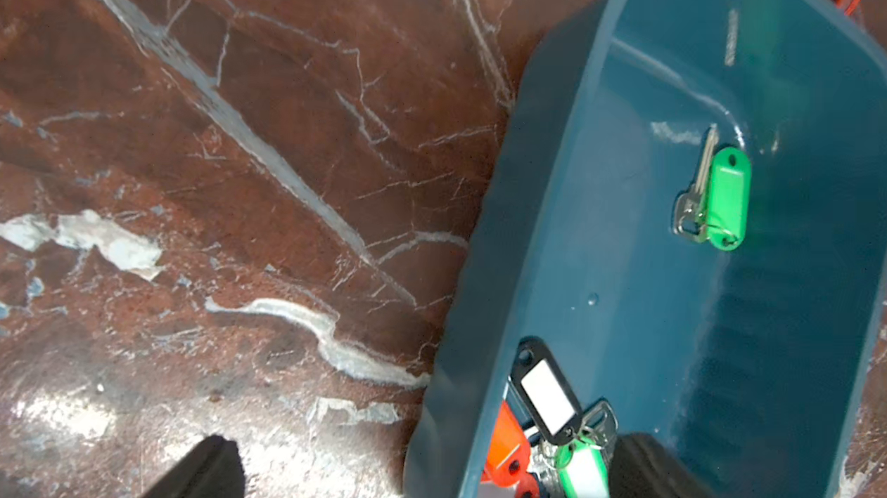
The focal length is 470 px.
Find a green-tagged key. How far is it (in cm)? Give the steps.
Position in the image: (730, 169)
Opposite edges: (721, 249), (732, 146)
Apparent size = sqrt((732 - 721)^2 + (249 - 146)^2) = 104 px
Physical size: about 4.9 cm
Depth = focal length * physical size / apparent size = 470 * 4.9 / 104 = 22.1 cm
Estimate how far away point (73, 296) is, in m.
0.151
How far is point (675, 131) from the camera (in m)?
0.231
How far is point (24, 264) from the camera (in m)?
0.146
